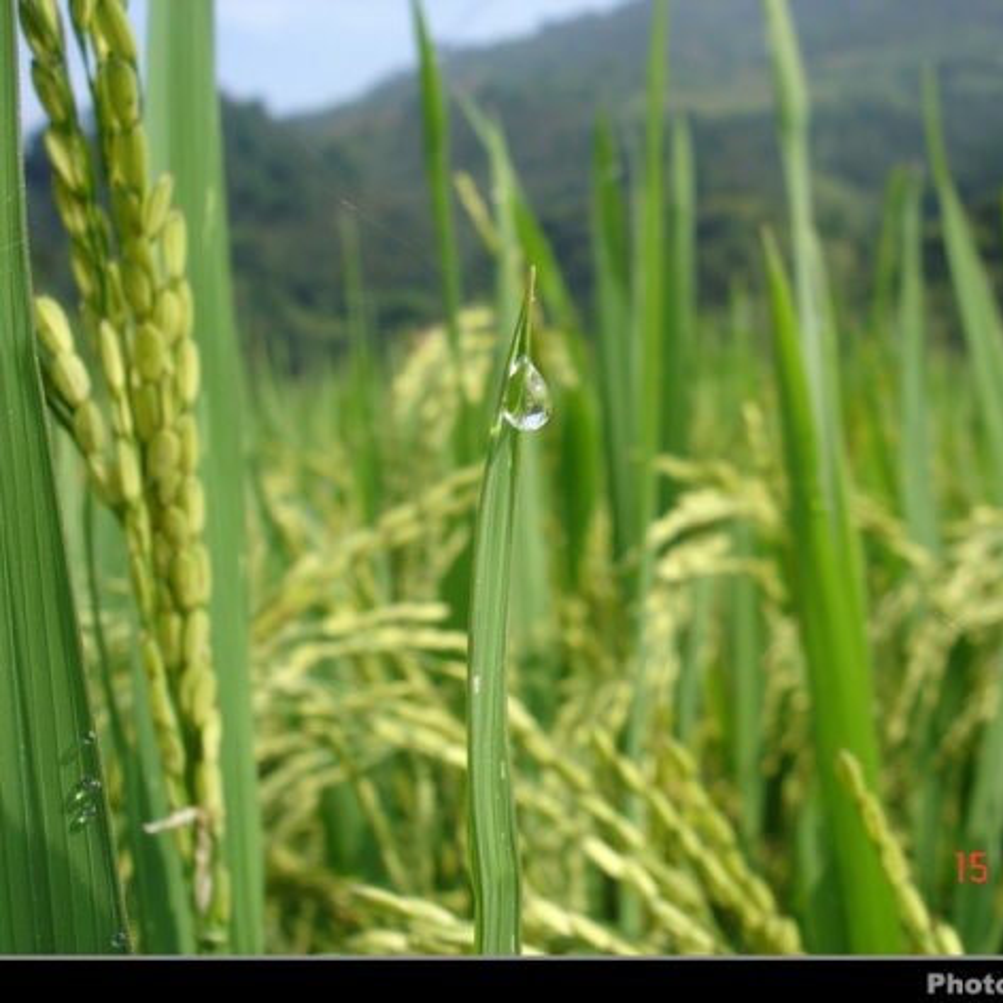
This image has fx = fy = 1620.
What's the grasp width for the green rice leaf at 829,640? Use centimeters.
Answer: 1.4 cm
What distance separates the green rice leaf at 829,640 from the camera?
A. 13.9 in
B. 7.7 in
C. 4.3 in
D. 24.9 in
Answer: A
